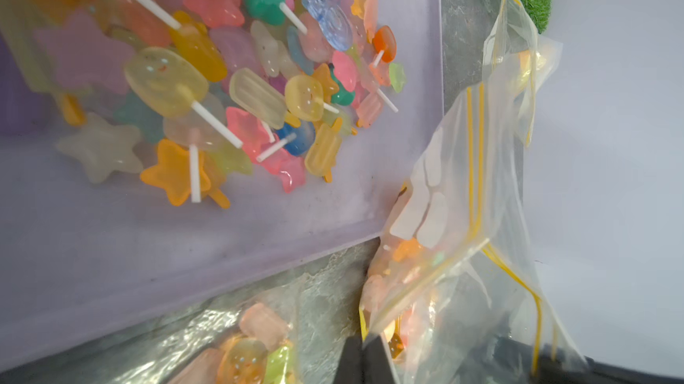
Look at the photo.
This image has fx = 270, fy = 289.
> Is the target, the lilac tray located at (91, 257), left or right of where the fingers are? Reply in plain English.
That's left.
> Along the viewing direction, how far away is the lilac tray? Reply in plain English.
That's 3.5 inches.
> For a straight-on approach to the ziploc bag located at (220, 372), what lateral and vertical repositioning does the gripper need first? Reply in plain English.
Shift it 2.4 inches left and 1.1 inches down.
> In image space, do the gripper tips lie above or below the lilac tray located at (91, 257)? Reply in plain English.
In the camera image, the gripper tips are below the lilac tray located at (91, 257).
